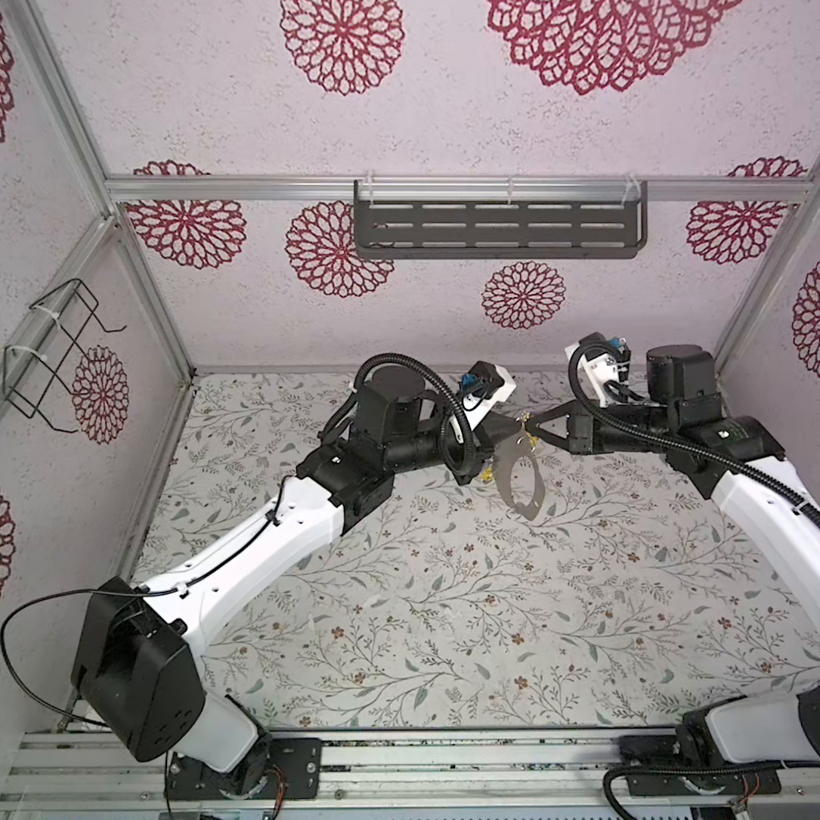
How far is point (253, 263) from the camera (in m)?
1.077
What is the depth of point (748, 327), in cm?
116.4
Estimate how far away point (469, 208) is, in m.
0.956
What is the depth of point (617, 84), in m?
0.841
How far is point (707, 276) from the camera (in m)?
1.116
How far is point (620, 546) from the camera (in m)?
0.973
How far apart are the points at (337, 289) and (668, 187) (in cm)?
62.5
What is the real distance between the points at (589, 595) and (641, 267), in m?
0.635
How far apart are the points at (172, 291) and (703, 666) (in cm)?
115.4
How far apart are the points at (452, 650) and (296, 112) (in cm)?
86.3
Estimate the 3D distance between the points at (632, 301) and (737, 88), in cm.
40.4
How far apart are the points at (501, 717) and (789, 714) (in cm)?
39.2
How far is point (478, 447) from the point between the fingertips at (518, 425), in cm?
10.6
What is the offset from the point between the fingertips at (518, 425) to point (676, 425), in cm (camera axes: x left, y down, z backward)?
-14.4, -0.1, 12.9
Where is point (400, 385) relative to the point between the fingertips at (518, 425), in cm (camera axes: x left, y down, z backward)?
14.4, -4.1, 14.1
